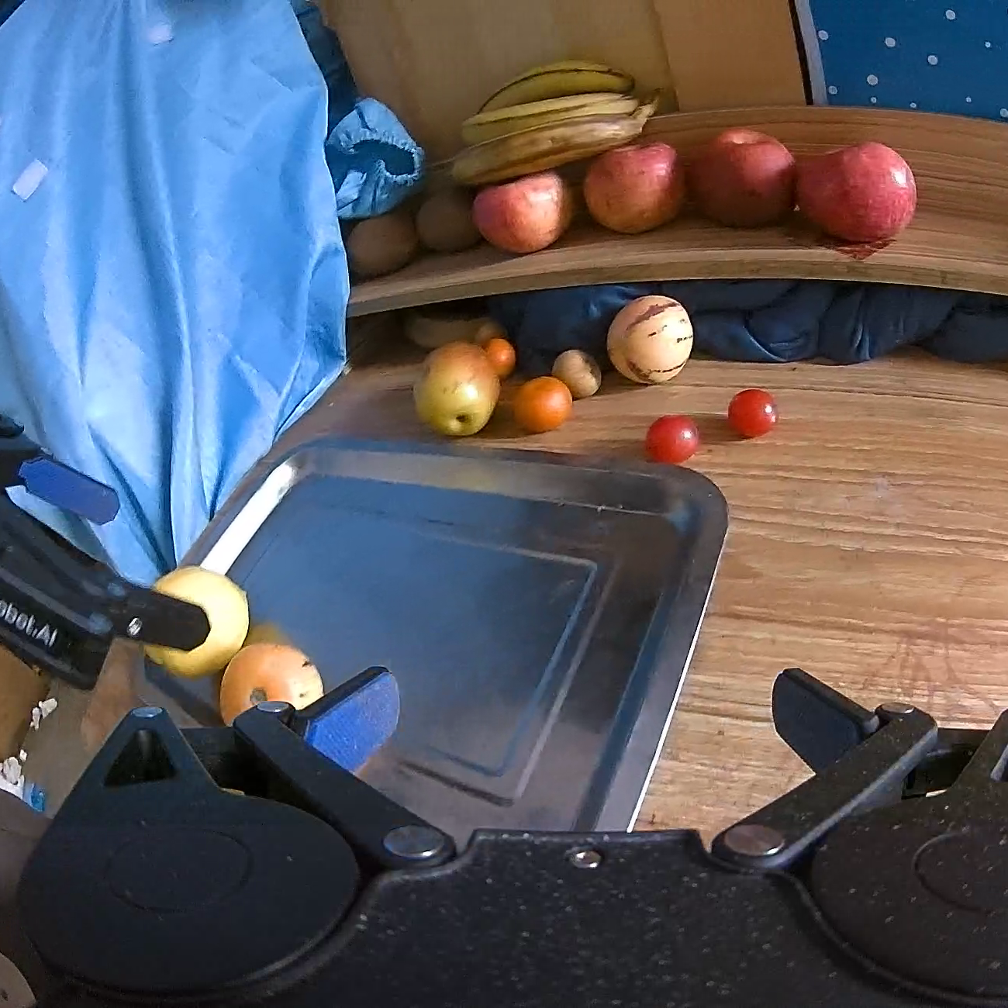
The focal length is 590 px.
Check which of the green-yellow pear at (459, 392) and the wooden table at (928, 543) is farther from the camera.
green-yellow pear

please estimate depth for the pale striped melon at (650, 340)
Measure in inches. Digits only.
11.6

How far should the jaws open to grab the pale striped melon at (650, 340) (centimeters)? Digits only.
4.7

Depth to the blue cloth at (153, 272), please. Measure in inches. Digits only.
11.2

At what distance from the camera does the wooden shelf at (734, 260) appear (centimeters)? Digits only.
27.9

